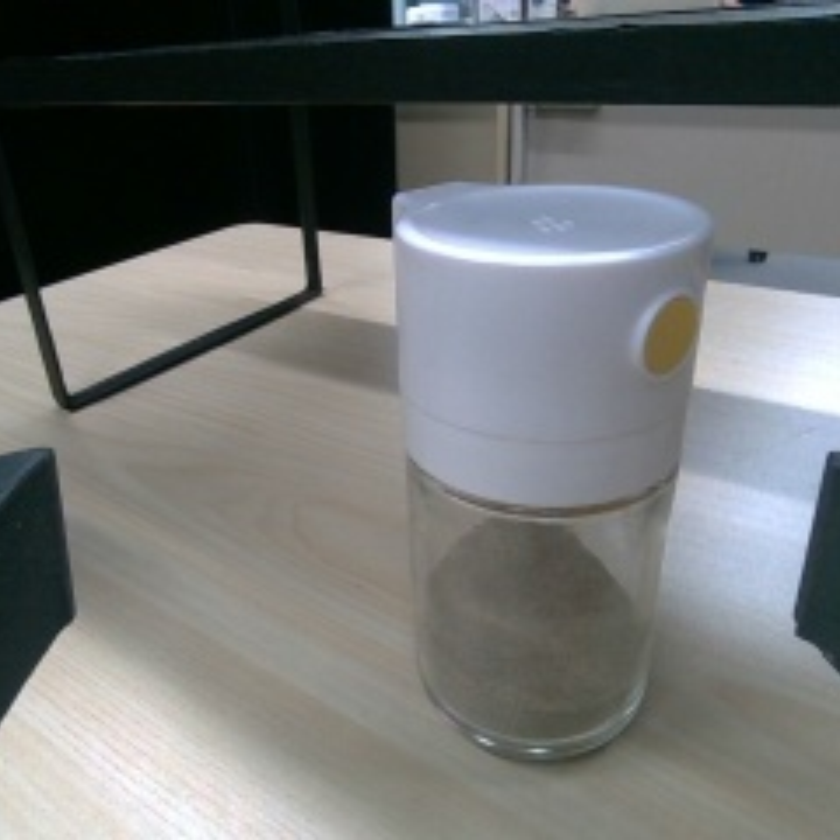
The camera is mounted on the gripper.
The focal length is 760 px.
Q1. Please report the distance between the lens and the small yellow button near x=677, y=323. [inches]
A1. about 5.3in

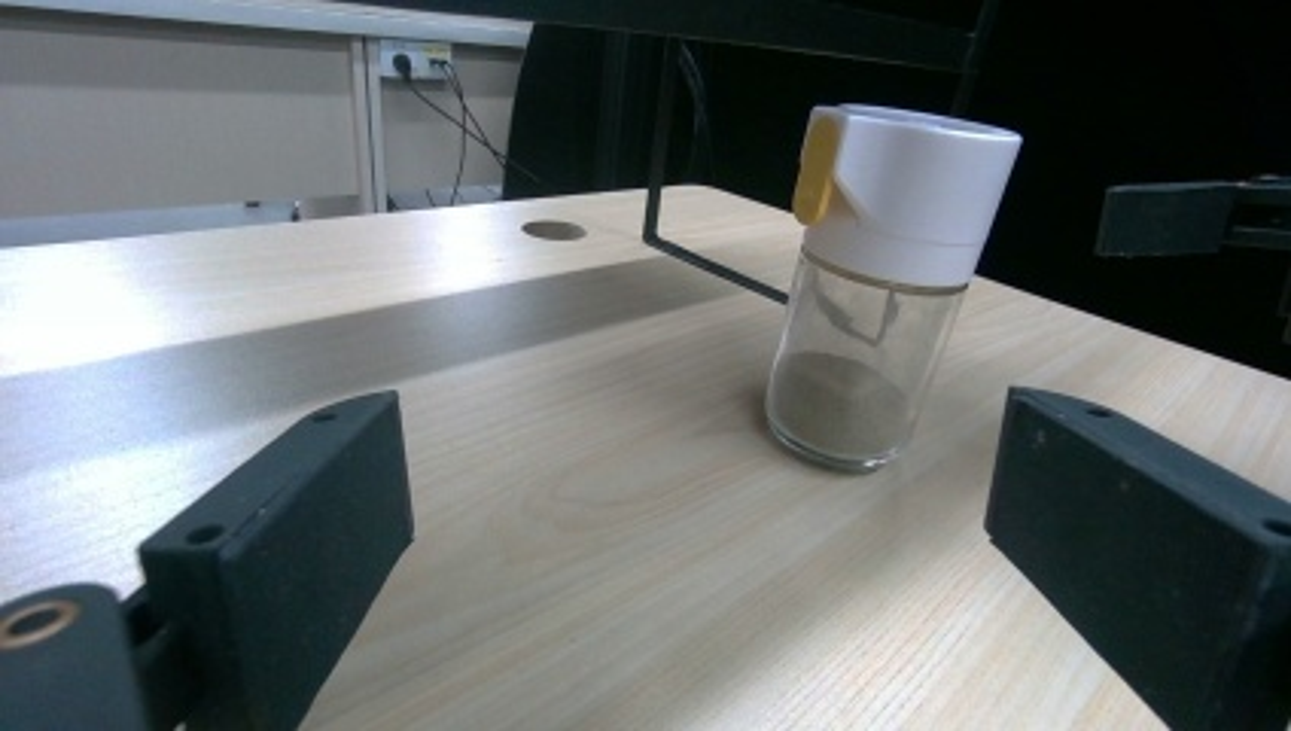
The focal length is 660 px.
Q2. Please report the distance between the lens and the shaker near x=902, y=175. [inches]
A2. about 7.5in

